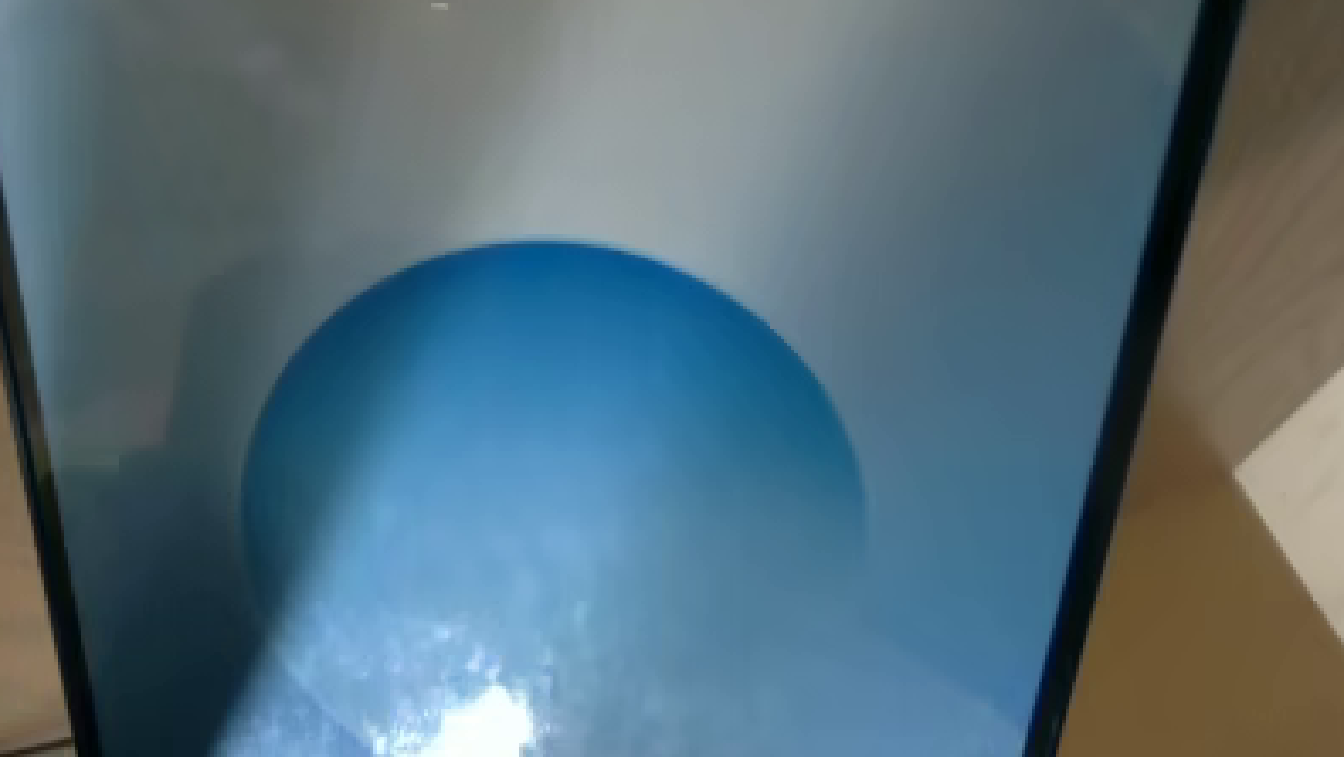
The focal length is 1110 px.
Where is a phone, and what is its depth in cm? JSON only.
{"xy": [588, 185], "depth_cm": 6.8}
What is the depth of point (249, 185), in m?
0.069
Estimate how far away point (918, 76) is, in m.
0.064
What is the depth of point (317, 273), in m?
0.071
